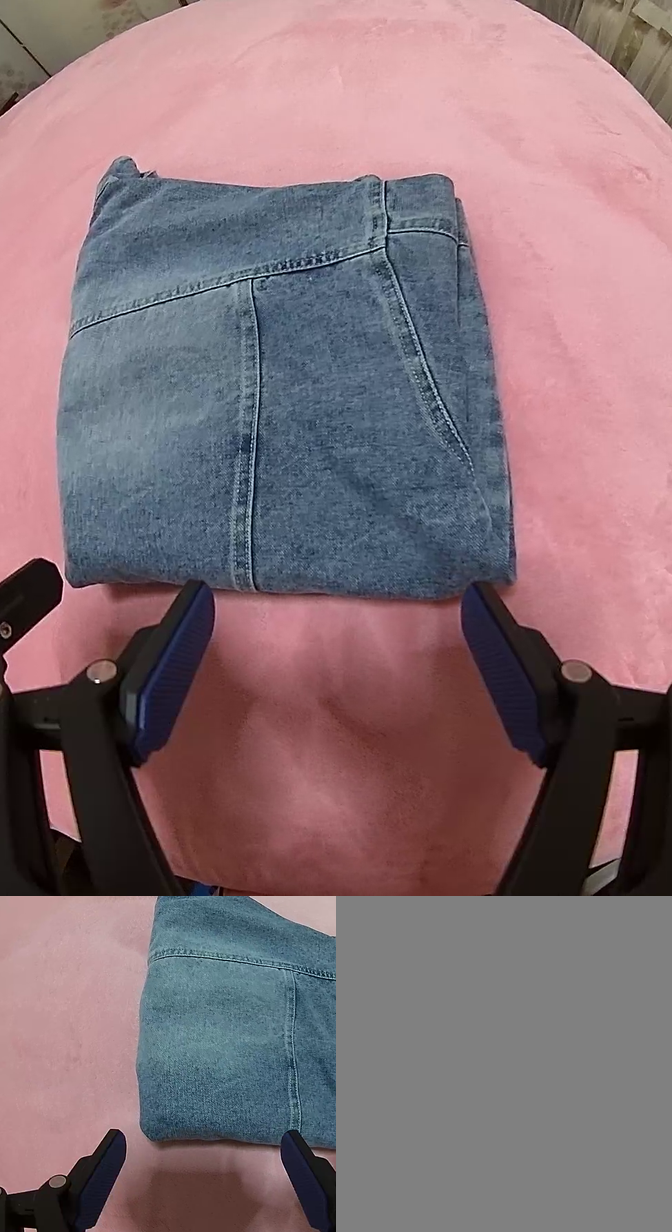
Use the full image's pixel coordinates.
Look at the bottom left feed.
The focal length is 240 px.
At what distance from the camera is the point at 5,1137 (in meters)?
0.263

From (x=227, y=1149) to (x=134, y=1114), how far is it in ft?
0.340

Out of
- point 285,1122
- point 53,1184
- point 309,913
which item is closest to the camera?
point 53,1184

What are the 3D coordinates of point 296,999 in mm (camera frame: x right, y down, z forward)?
(135, -71, 225)

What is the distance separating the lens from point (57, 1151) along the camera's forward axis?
0.826 feet

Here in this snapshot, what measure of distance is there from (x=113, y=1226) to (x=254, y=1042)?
0.838 ft

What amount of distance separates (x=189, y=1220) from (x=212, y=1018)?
213 millimetres

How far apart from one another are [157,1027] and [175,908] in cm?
15.1

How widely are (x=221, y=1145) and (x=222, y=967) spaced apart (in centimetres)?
18.4

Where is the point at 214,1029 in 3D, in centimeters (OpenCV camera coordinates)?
(4.3, -3.2, 22.4)

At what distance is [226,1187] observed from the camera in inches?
8.77

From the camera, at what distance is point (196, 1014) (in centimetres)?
22.7

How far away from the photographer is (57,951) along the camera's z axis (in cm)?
30.5

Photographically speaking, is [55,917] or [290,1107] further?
[55,917]

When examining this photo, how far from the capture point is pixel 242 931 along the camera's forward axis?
242 millimetres

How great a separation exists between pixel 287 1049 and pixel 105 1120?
0.204m

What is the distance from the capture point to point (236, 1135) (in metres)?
0.206

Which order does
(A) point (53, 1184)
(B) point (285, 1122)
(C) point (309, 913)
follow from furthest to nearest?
(C) point (309, 913) → (B) point (285, 1122) → (A) point (53, 1184)

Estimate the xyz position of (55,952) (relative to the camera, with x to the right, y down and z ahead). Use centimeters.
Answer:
(-17.2, -16.5, 30.5)

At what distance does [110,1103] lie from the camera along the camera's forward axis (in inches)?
9.99

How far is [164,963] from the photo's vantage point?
234 millimetres

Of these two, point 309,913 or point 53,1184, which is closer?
point 53,1184

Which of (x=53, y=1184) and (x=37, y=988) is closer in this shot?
(x=53, y=1184)
